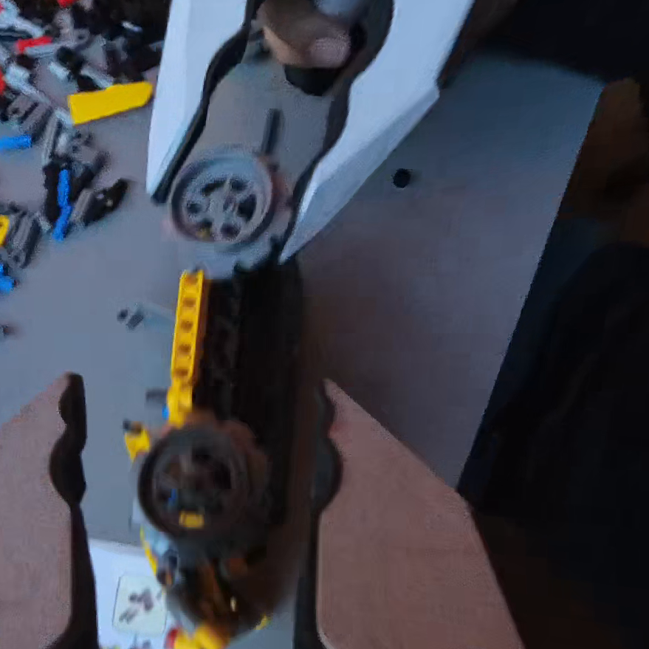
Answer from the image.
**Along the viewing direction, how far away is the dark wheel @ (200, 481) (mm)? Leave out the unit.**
146

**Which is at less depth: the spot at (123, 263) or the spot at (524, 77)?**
spot at (123, 263)

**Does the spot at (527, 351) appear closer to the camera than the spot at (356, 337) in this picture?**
No

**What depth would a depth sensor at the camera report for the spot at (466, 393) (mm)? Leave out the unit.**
291

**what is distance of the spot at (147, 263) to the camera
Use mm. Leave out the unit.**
270

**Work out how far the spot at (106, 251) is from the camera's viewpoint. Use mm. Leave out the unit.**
267

